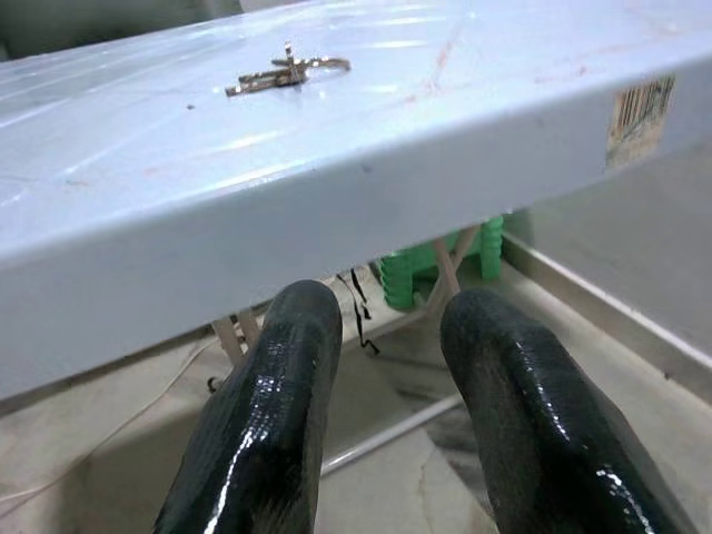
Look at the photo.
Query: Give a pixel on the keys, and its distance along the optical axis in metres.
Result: (287, 76), 0.242 meters
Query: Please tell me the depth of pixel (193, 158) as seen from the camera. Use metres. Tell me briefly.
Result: About 0.168 meters from the camera.
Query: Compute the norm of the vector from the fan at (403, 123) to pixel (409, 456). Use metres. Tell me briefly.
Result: I'd need a view that shows the fan, and this one doesn't.
